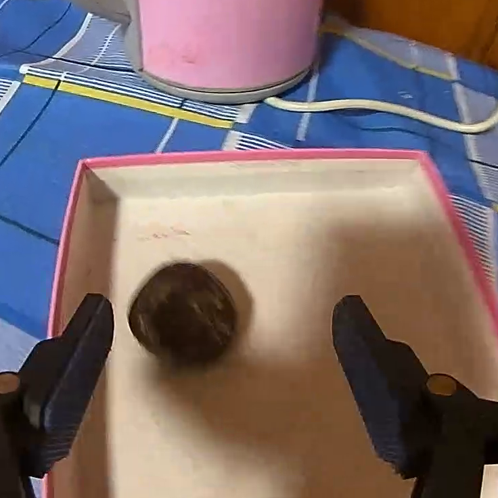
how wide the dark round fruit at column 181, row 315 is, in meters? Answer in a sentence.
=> The dark round fruit at column 181, row 315 measures 0.041 meters across.
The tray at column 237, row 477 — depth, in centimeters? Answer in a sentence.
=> From the lens, the tray at column 237, row 477 is about 13.2 centimeters away.
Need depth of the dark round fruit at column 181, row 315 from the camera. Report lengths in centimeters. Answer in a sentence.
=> The dark round fruit at column 181, row 315 is at a depth of 15.3 centimeters.
